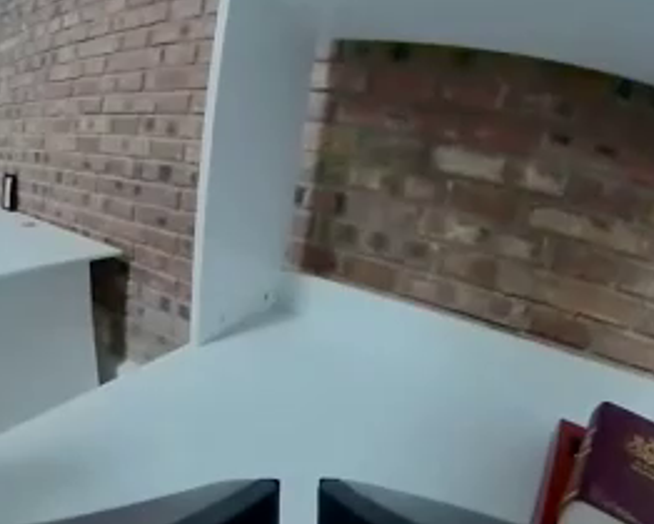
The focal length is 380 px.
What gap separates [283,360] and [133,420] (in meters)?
0.236

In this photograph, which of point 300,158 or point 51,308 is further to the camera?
point 51,308

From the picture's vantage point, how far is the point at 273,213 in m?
0.645

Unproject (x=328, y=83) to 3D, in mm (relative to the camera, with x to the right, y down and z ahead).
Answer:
(5, -343, 694)

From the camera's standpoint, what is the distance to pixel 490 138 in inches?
23.48

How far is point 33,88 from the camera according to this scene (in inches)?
43.78

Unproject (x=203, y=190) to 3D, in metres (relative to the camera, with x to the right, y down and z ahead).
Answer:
(-0.160, -0.095, 0.475)

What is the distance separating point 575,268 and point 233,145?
1.865ft

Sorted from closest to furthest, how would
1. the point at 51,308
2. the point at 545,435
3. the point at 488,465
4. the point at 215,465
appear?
the point at 215,465 → the point at 488,465 → the point at 545,435 → the point at 51,308

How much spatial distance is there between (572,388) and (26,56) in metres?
1.924

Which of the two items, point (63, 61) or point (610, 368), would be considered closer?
point (610, 368)

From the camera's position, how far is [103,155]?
0.990m

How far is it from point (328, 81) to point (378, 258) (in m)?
0.353

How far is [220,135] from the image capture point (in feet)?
1.544

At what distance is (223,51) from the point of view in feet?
1.412

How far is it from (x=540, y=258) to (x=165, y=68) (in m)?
0.925

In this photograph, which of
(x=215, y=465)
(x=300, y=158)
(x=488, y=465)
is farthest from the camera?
(x=300, y=158)

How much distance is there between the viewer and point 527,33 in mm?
426

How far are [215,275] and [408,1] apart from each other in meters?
0.449

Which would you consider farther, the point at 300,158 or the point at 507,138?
the point at 300,158

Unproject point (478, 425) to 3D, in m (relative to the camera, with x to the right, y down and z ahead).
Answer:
(0.203, 0.213, 0.455)

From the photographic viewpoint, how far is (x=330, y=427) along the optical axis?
407 millimetres

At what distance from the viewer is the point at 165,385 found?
1.377ft
